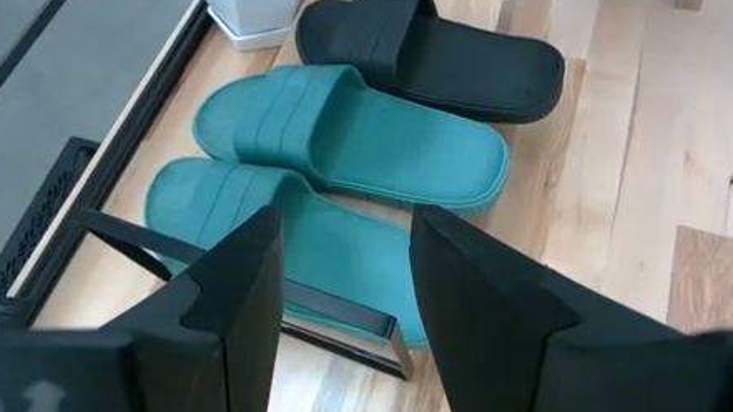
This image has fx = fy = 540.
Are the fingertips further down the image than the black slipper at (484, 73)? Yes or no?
Yes.
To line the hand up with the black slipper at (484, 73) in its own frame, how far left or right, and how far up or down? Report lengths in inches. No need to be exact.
Shift 5 in right and 2 in down.
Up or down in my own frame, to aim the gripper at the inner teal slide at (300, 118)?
It's down in the gripper's frame.
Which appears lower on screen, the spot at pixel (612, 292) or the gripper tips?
The spot at pixel (612, 292) is lower in the image.
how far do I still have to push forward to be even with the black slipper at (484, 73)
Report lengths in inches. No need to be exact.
About 13 in, forward only.
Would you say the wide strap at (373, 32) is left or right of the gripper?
Right, judging by the image.
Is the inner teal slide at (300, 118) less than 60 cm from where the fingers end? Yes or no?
Yes.
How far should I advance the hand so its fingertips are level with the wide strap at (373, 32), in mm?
I'd say 360 mm.
